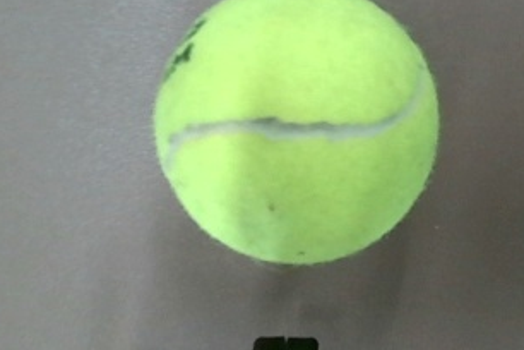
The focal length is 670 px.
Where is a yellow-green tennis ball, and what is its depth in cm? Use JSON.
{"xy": [295, 117], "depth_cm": 12.7}
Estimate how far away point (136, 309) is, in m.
0.188
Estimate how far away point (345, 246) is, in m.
0.141
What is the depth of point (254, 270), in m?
0.188
